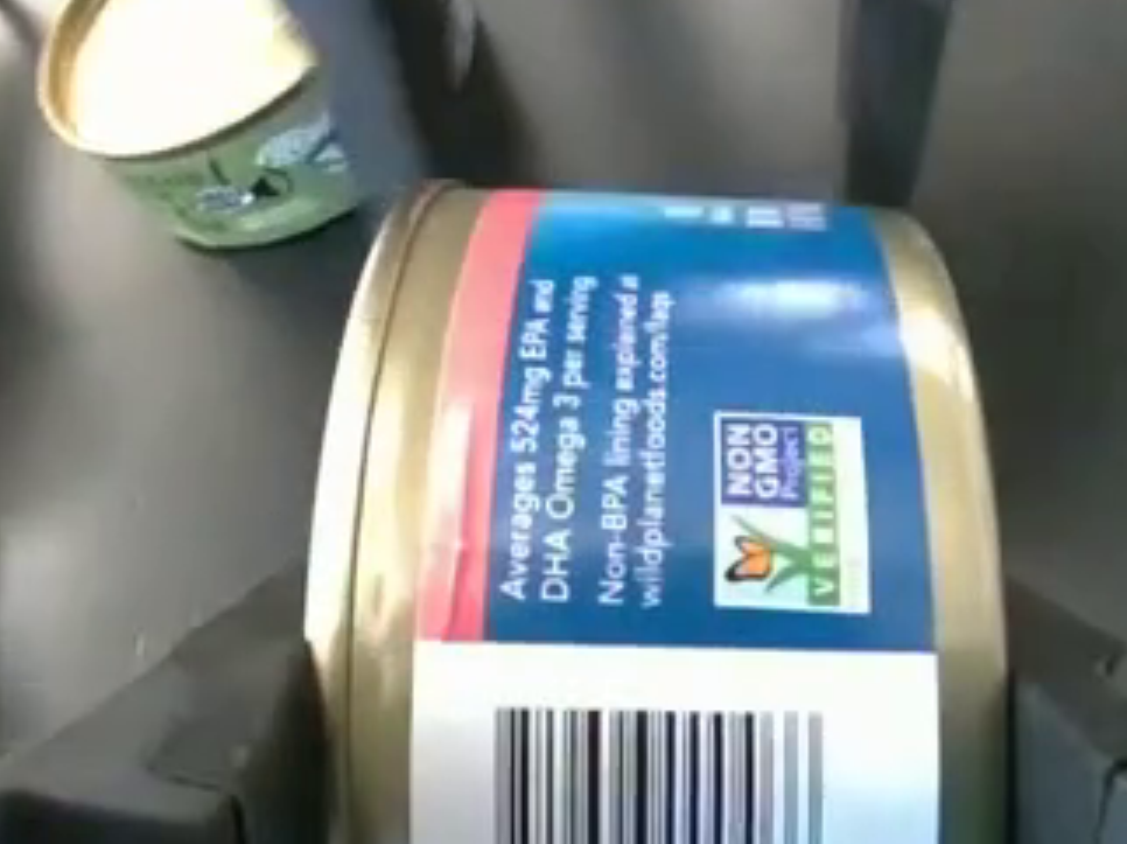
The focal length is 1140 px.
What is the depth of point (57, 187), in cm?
26.5
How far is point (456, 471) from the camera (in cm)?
8.5
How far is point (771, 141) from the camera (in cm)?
18.9
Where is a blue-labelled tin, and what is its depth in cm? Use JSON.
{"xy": [656, 611], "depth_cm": 7.8}
